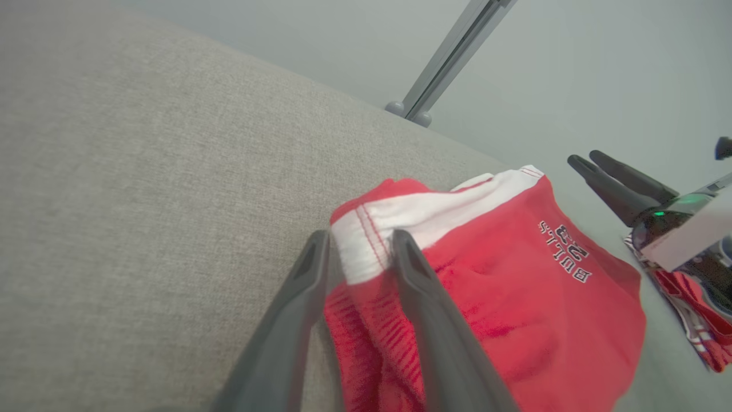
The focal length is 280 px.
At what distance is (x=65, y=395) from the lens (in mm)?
75

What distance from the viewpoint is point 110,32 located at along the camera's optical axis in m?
0.165

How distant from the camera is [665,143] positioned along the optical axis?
2.313 ft

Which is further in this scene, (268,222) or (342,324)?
(268,222)

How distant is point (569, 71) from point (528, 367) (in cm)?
64.8

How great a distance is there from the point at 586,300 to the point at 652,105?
2.350ft

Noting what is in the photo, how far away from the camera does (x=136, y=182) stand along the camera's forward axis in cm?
11.9

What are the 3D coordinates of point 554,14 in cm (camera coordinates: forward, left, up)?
(47.1, -33.1, 35.7)

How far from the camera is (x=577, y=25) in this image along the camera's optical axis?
1.592 feet

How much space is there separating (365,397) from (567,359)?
0.124 metres

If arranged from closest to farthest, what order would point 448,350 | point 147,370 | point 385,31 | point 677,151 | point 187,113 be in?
1. point 448,350
2. point 147,370
3. point 187,113
4. point 385,31
5. point 677,151

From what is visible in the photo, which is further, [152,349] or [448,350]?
[152,349]

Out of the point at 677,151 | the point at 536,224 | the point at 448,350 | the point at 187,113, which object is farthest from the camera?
the point at 677,151

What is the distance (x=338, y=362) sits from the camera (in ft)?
0.389

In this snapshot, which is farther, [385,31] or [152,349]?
[385,31]

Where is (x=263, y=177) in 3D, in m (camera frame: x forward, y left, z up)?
(0.152, 0.055, 0.023)

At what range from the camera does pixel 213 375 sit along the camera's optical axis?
0.094 meters

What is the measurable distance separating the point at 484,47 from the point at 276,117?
0.495 m

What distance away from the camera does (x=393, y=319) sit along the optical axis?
0.103 metres

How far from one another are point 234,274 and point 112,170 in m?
0.070

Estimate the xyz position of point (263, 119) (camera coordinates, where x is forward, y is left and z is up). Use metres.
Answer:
(0.182, 0.066, 0.065)

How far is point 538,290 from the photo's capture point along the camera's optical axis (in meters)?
0.171

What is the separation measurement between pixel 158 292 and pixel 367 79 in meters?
0.530
